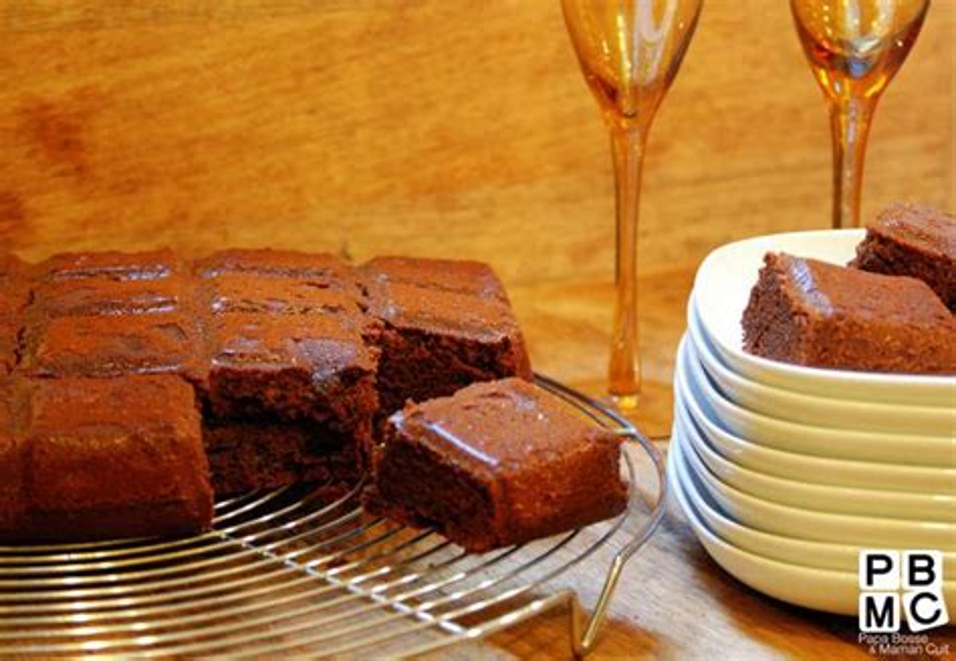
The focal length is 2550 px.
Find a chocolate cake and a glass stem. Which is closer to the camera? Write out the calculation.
Chocolate cake: at (497, 466), depth ≈ 64.1 cm
Glass stem: at (626, 265), depth ≈ 79.9 cm
Depths: 64.1 < 79.9
Closer: chocolate cake
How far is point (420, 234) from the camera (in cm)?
89.1
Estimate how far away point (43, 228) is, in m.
0.834
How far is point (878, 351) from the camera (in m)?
0.643
